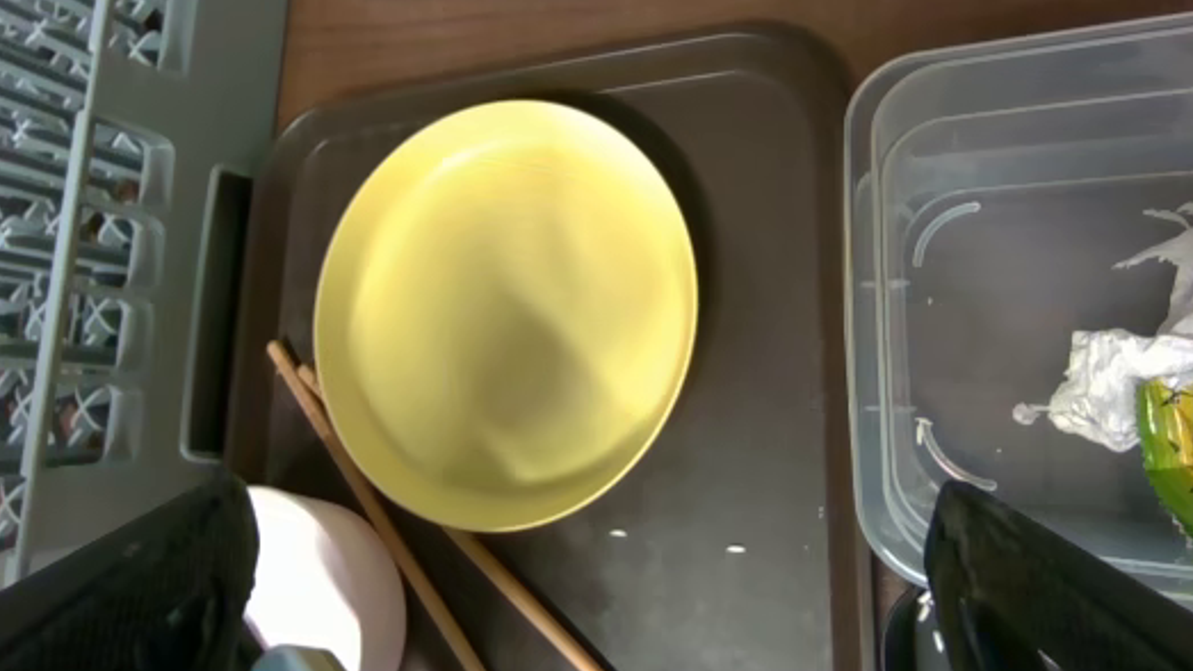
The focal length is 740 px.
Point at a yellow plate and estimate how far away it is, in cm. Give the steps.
Pixel: (505, 302)
Opposite edges: (436, 521), (573, 110)
Span in pixels = √((573 − 436)² + (521 − 110)²) = 433 px
Actual span ≈ 18.6 cm
Distance = focal length × actual span ÷ span in pixels = 740 × 18.6 ÷ 433 = 31.8 cm
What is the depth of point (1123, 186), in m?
0.25
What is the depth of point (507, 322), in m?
0.33
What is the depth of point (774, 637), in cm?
26.9
